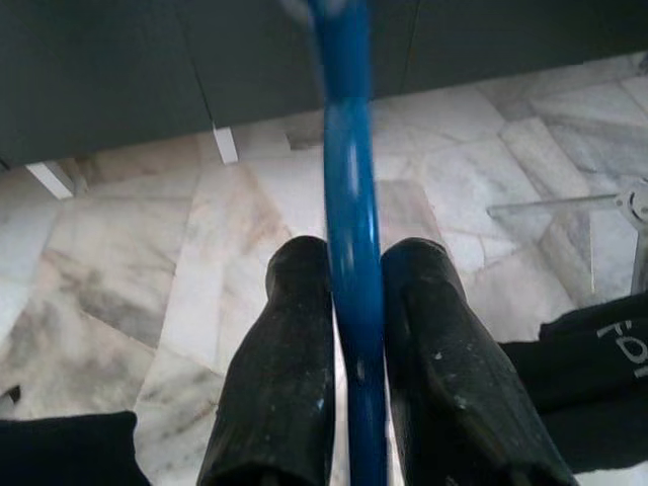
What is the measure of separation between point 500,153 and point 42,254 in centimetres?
109.3

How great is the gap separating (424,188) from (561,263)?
1.110ft

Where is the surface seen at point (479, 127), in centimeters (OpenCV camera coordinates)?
(40.1, -31.3, 104.8)

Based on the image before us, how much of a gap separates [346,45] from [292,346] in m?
0.051

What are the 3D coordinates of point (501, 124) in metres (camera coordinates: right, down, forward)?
(0.461, -0.323, 1.054)

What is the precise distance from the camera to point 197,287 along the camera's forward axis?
33.28 inches

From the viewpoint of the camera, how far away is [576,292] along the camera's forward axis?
2.787 feet

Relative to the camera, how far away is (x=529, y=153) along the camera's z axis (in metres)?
1.012

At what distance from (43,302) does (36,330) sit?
2.34 inches

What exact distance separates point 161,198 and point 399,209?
0.551 m

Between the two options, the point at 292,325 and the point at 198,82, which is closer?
the point at 292,325

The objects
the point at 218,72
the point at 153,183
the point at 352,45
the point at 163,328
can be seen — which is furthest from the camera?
the point at 153,183

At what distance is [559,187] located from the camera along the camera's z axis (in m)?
0.967

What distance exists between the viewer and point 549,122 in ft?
3.480

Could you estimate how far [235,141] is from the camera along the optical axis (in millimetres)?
1011

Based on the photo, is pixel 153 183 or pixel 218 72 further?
pixel 153 183

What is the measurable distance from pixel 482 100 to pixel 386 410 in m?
1.175

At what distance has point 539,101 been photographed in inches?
42.96

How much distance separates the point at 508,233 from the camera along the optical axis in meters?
0.912

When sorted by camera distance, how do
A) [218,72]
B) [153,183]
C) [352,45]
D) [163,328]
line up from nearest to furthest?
[352,45]
[218,72]
[163,328]
[153,183]

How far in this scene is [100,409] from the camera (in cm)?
73.9

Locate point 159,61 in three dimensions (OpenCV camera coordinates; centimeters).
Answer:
(-25.0, -28.1, 60.5)

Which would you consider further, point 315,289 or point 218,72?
point 218,72
